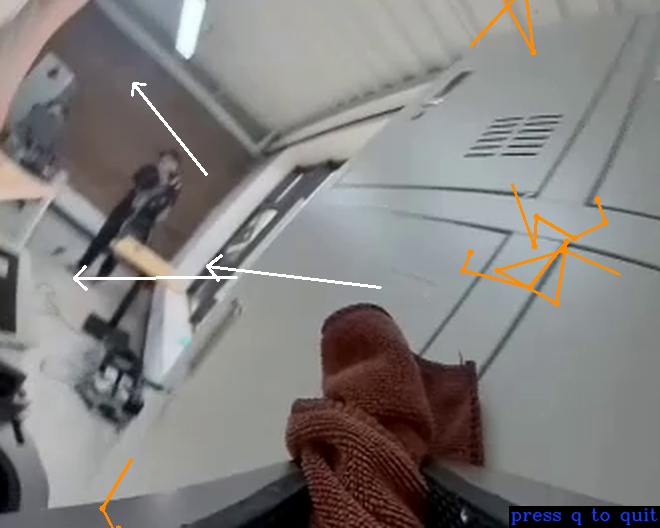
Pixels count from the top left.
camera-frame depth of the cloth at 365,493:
2.5 inches
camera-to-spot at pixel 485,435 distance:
3.4 inches
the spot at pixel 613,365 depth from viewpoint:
2.8 inches
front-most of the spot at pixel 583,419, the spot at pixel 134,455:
the spot at pixel 583,419
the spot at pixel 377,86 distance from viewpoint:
92.8 inches
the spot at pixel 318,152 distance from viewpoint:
127.5 inches
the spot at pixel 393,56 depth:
79.3 inches
